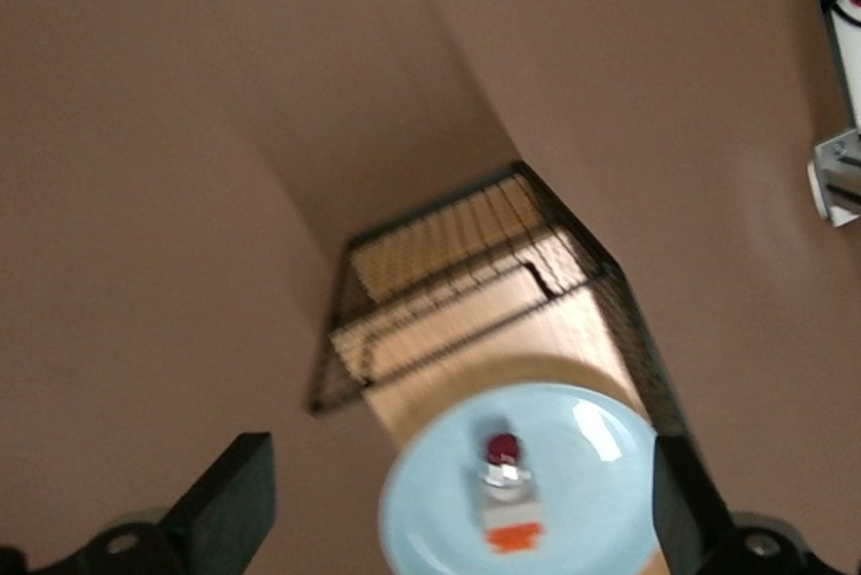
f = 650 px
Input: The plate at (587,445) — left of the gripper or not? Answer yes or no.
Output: No
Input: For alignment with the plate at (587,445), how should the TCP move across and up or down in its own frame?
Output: 6.3 cm to the right / 10.1 cm down
